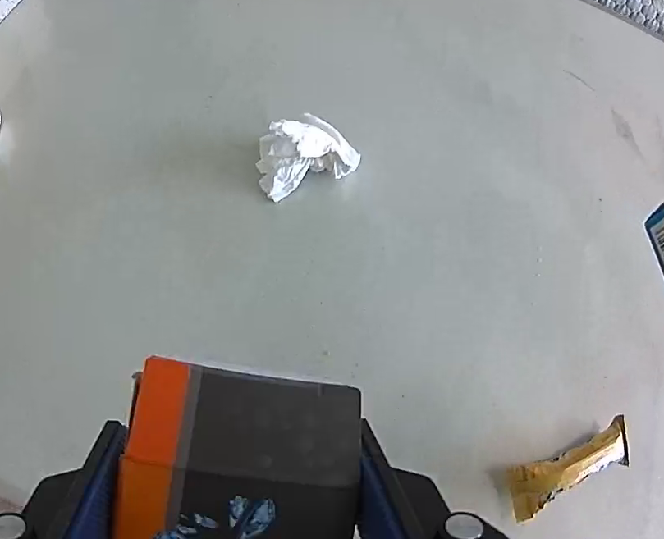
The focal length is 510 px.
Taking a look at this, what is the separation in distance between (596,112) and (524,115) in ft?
0.330

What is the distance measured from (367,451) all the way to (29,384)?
29.0 cm

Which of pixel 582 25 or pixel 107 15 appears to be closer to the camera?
pixel 107 15

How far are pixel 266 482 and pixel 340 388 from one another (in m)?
0.027

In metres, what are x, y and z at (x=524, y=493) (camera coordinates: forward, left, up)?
(0.295, -0.134, -0.143)

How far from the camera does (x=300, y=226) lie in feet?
1.194

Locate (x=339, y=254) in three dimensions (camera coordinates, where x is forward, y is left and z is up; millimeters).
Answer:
(359, -5, 11)

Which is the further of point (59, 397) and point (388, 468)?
point (59, 397)

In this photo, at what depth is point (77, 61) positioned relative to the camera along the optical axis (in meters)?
0.406

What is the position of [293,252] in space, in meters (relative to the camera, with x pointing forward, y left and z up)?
(0.356, 0.027, 0.012)

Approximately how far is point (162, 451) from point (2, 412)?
279 millimetres

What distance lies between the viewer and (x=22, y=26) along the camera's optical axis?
16.65 inches

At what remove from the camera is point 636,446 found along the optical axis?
0.335m

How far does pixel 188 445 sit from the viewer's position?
0.093 metres

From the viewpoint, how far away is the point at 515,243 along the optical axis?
15.12 inches

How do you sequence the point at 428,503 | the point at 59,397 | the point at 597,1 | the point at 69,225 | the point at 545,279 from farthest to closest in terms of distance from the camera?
the point at 597,1
the point at 545,279
the point at 69,225
the point at 59,397
the point at 428,503

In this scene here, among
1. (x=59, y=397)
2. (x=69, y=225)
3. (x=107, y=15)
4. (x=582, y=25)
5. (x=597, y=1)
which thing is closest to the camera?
(x=59, y=397)

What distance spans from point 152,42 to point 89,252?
223 mm

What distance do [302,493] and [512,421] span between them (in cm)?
27.9

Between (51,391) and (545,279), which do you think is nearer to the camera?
(51,391)

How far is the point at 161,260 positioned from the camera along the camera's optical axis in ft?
1.117

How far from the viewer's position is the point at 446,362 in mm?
340

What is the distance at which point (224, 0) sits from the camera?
455mm
